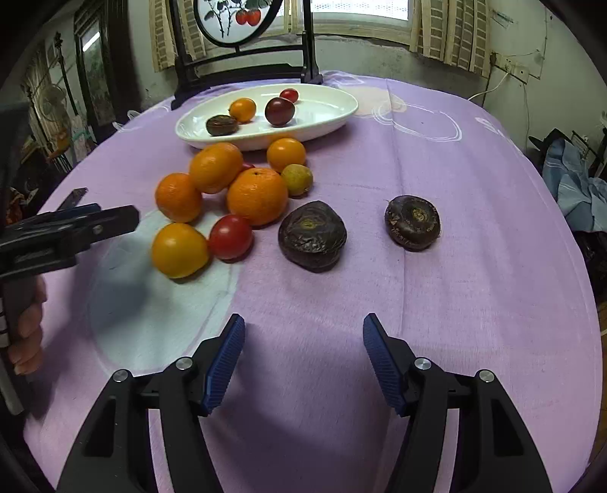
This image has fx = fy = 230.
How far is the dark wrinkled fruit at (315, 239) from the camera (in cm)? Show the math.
True size ≈ 4.4 cm
Edge pixels: (289, 213), (337, 261)
Size in the image = √((337 − 289)² + (261 − 213)²) = 68 px
Depth = focal length × true size / size in the image = 230 × 4.4 / 68 = 14.9 cm
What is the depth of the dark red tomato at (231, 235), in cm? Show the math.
True size ≈ 3.2 cm
Edge pixels: (220, 259), (241, 216)
Size in the image = √((241 − 220)² + (259 − 216)²) = 48 px
Depth = focal length × true size / size in the image = 230 × 3.2 / 48 = 15.3 cm
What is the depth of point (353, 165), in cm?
22.1
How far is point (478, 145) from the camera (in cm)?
24.6
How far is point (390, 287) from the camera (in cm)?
14.1
